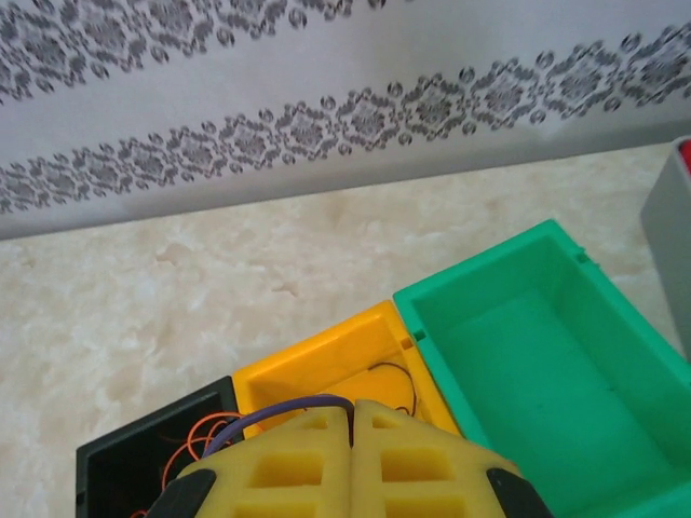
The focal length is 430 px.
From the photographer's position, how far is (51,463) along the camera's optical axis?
0.379 m

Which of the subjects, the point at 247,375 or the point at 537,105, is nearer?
the point at 247,375

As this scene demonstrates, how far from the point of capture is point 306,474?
71mm

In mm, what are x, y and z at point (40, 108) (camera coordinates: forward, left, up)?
(394, 286, 145)

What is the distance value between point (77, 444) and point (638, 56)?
0.573 metres

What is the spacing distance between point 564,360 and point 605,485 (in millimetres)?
81

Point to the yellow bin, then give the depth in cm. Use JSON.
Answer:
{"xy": [324, 362], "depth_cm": 30.0}

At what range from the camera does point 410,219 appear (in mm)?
408

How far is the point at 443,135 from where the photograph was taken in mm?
398

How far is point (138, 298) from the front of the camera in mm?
450

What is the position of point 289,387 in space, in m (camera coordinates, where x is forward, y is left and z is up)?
(0.312, 0.041, -0.092)

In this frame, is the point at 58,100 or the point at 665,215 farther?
the point at 58,100

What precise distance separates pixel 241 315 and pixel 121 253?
0.640ft

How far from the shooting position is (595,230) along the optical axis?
13.86 inches

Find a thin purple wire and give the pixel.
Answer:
(281, 408)

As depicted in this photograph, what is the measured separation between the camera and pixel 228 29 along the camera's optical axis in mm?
322

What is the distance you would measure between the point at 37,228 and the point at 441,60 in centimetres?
54.6

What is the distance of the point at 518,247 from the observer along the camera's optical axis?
280mm

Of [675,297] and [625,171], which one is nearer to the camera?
[675,297]
